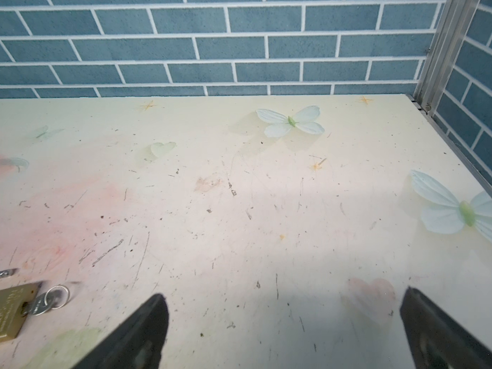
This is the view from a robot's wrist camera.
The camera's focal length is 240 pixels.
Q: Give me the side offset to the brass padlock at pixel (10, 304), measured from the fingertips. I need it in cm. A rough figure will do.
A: 20 cm to the left
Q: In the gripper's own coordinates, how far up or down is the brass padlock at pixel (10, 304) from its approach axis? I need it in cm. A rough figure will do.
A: 8 cm down
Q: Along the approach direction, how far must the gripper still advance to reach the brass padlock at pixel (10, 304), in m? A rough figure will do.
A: 0.05 m
